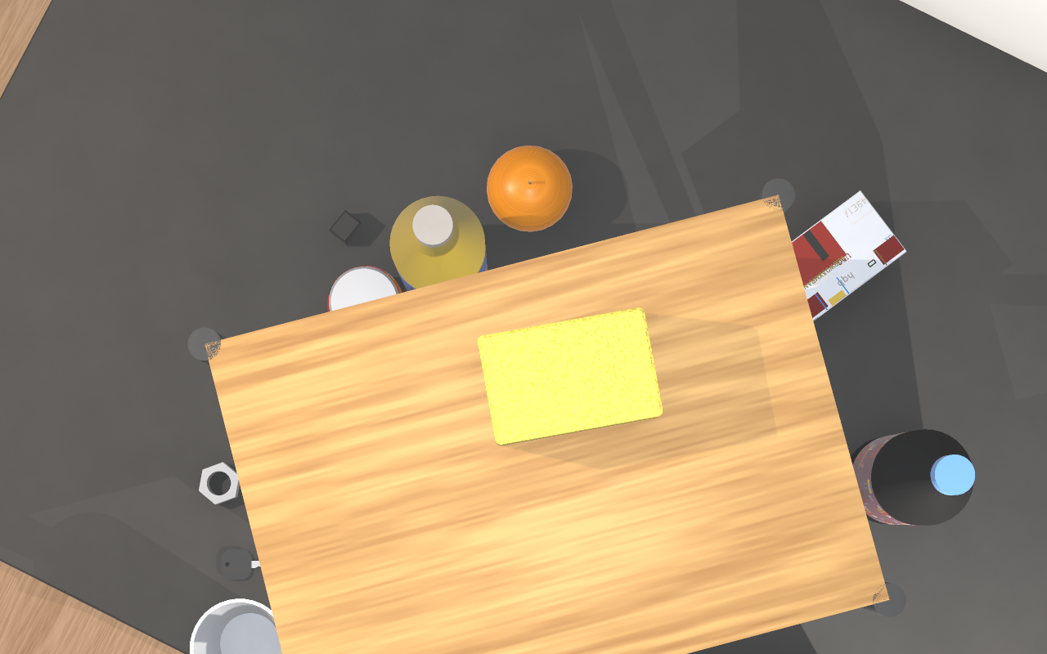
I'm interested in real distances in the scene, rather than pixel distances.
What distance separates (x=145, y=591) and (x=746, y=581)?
2.297ft

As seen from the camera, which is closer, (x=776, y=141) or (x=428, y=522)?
(x=428, y=522)

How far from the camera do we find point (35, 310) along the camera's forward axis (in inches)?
78.09

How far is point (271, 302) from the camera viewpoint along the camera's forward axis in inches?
78.17

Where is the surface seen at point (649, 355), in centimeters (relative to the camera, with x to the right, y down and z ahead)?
(8.0, 1.8, 143.0)

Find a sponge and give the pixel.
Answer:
[570, 376]

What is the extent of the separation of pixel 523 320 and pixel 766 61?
0.628 m

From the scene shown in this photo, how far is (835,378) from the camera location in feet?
6.508

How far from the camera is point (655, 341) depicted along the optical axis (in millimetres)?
1462

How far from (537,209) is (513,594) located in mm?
554

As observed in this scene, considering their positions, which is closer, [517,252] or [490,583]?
[490,583]

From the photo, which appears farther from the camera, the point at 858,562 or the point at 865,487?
the point at 865,487

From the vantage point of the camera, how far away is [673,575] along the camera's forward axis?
145.0 centimetres

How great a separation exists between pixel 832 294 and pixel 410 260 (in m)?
0.376

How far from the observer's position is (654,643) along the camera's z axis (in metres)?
1.446

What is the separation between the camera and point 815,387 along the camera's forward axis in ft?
4.792

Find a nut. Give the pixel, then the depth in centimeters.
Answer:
[206,480], 195.5 centimeters

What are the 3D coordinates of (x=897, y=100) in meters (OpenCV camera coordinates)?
(0.331, -0.200, 2.004)

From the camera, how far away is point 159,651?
2.684m
